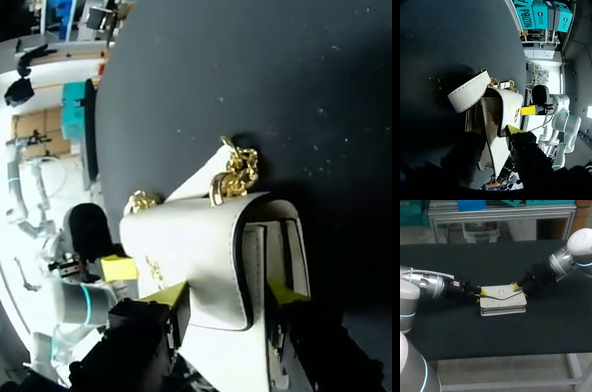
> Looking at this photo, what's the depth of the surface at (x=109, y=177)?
20.5 inches
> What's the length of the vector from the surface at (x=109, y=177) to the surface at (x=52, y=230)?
60.4 inches
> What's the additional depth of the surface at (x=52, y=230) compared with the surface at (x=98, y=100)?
38.9 inches
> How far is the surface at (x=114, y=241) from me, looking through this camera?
25.8 inches
